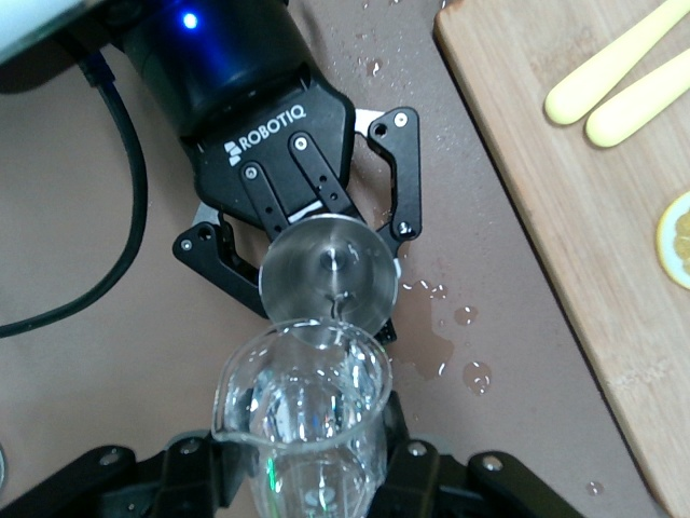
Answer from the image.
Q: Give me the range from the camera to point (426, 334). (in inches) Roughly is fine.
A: 10 in
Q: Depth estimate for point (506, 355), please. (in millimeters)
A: 261 mm
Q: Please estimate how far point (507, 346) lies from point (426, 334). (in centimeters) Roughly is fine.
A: 5 cm
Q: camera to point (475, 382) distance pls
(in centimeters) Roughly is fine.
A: 26 cm
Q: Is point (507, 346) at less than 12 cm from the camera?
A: no
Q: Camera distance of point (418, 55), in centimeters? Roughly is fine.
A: 26 cm
